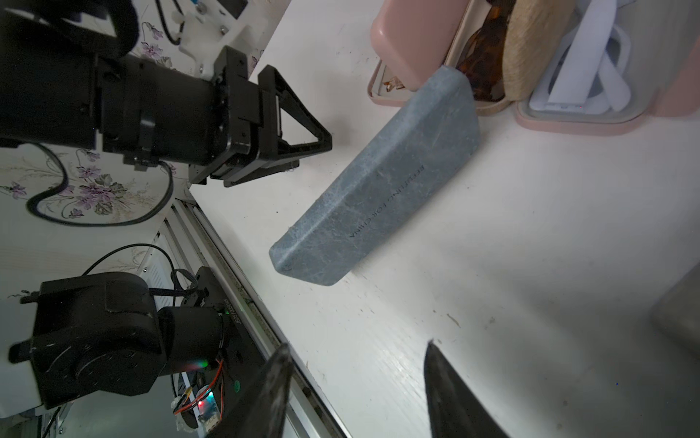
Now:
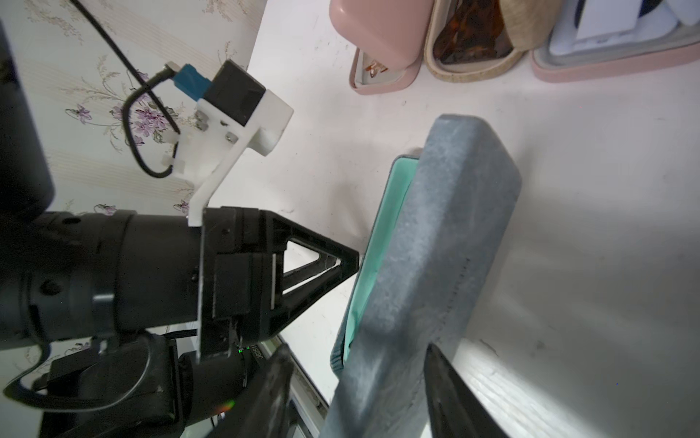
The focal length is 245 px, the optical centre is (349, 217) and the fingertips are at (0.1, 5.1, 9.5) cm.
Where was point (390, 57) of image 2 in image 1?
[409, 78]
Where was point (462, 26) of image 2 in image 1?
[469, 70]
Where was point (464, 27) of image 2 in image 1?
[471, 71]
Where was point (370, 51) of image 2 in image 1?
[395, 70]
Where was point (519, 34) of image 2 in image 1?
[511, 88]
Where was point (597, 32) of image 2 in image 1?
[561, 100]
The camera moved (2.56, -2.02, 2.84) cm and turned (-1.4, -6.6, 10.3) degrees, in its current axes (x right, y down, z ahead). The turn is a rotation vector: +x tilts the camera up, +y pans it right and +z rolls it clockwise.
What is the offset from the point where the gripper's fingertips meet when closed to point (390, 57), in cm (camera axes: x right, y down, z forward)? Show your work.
In image 1: (409, 78)
Lens distortion: small, but non-square pixels can throw off triangulation
Depth by eye ≈ 17.6 cm
Right of the camera ≈ 2.9 cm
Down from the camera ≈ -10.7 cm
From the fingertips = (right, down, depth) − fingertips = (2.9, -10.7, 17.6) − (0.1, 5.1, 9.5) = (2.8, -15.8, 8.1) cm
Is that point where the fingertips would close? no
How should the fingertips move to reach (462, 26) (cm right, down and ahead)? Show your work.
In image 1: (469, 70)
Lens distortion: small, but non-square pixels can throw off triangulation
Depth by eye ≈ 15.9 cm
Right of the camera ≈ 7.3 cm
Down from the camera ≈ -11.6 cm
From the fingertips = (right, down, depth) − fingertips = (7.3, -11.6, 15.9) − (0.1, 5.1, 9.5) = (7.2, -16.7, 6.4) cm
Is that point where the fingertips would close? no
